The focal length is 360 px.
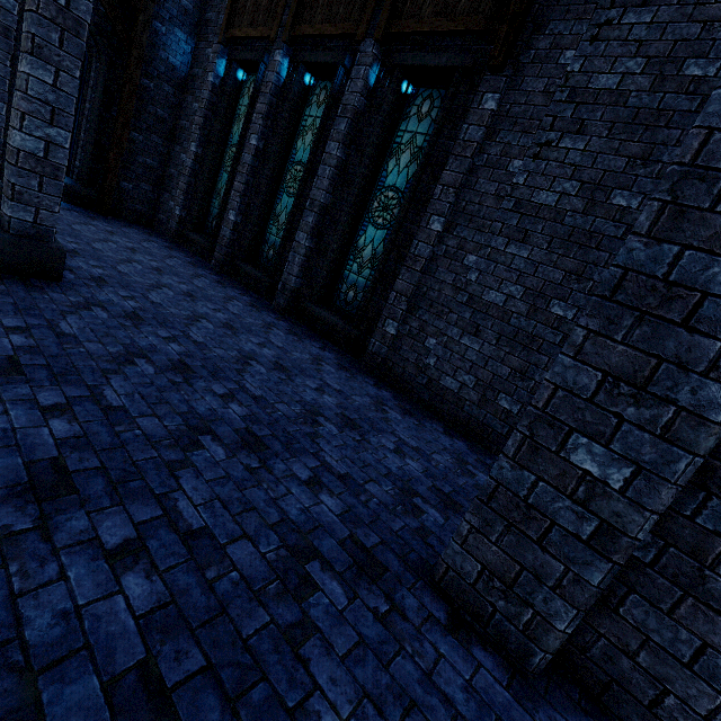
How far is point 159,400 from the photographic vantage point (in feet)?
11.3

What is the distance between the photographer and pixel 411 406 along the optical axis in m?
6.18

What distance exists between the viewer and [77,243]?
23.7ft

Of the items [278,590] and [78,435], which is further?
[78,435]

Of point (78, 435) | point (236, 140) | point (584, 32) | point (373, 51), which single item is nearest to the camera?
point (78, 435)

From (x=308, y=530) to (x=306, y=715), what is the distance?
3.63 feet

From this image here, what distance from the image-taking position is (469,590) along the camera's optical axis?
2502 millimetres

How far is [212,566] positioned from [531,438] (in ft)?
6.87

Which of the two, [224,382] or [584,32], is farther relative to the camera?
[584,32]

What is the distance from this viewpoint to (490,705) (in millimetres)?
2027

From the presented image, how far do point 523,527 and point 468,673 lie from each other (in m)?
0.90

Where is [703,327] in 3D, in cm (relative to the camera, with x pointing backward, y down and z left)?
(-182, -17, -173)

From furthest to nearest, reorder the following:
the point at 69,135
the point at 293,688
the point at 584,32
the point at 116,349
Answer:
1. the point at 584,32
2. the point at 69,135
3. the point at 116,349
4. the point at 293,688

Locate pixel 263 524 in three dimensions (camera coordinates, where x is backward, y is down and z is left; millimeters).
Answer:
(-2574, 1170, 696)

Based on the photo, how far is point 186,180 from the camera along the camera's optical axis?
11.2 metres

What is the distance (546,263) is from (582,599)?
4418mm

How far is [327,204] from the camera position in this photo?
794cm

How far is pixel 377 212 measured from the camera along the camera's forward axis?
7.52m

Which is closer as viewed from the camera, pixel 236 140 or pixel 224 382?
pixel 224 382

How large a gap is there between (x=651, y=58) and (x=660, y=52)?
9 cm

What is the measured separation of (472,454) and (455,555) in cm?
287

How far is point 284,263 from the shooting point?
884 cm

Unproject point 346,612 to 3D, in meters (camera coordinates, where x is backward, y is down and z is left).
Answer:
(-2.21, 1.54, 0.09)
